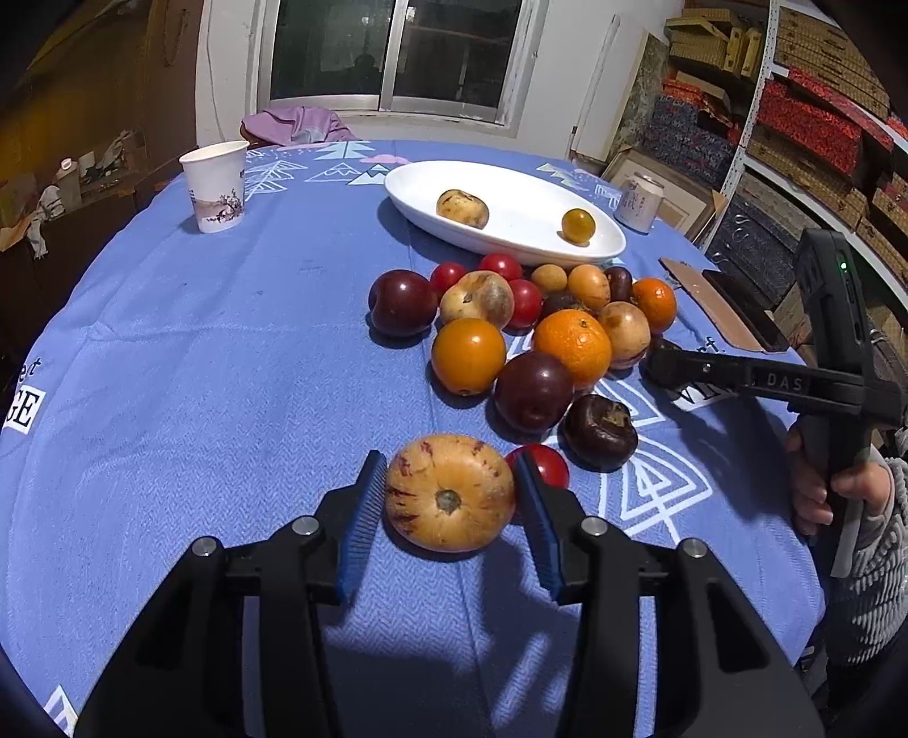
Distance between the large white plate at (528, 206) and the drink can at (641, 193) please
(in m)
I get 0.203 meters.
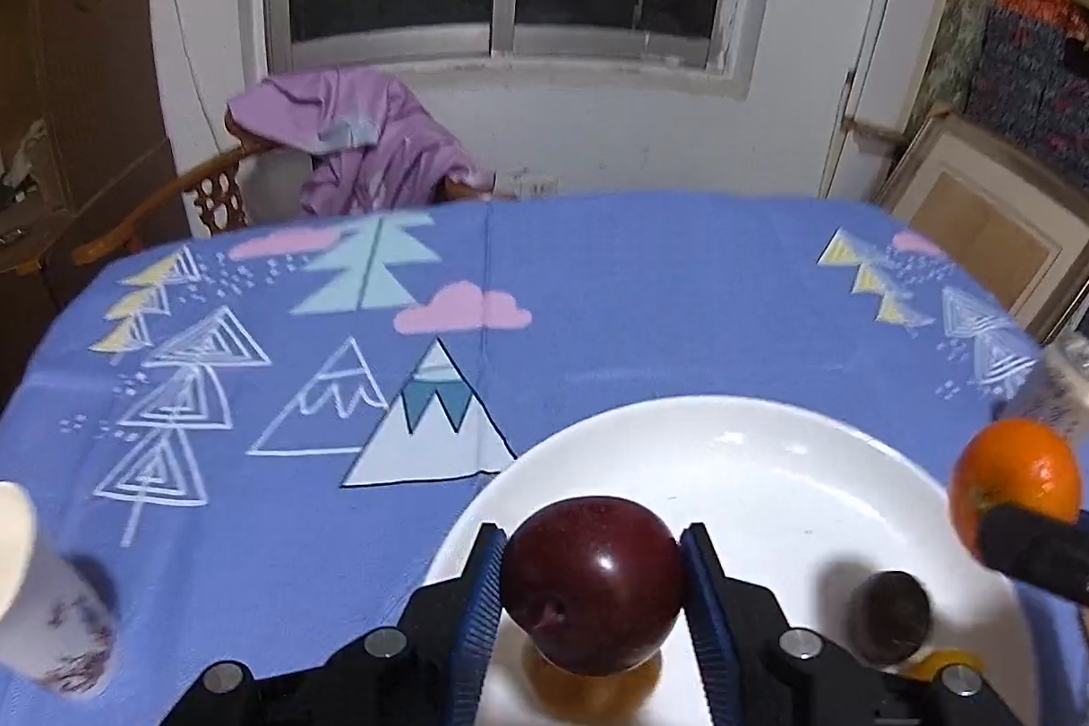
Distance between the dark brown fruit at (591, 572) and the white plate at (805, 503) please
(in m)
I get 0.180 meters.
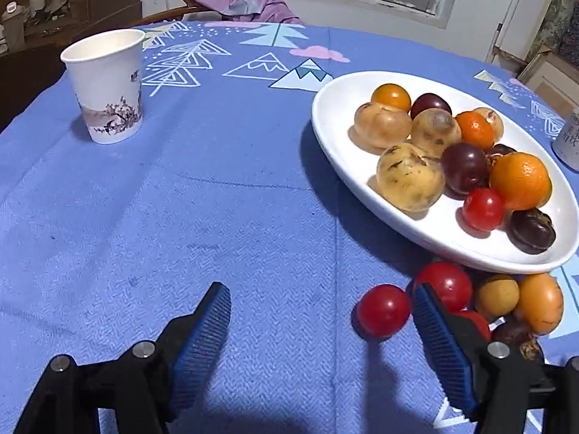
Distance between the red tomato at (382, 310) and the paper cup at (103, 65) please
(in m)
I get 0.239 meters.
